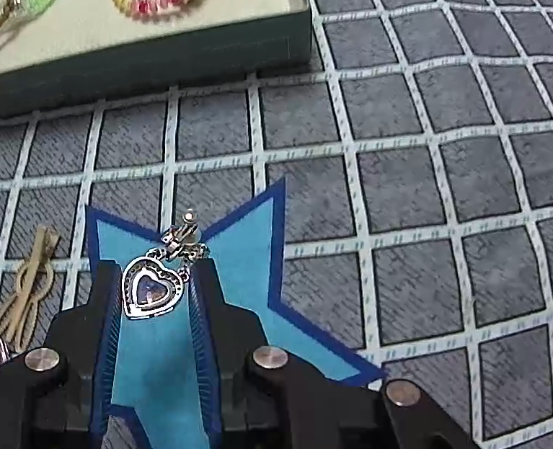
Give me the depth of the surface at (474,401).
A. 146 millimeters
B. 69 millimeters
A
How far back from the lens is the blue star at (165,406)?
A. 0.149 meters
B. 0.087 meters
A
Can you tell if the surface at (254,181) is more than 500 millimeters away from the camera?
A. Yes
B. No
B
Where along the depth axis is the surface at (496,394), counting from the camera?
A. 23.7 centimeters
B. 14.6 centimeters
B
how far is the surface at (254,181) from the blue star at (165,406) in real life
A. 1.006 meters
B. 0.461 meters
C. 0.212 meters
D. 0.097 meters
D
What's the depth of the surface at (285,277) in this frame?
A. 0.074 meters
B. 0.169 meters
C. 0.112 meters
B
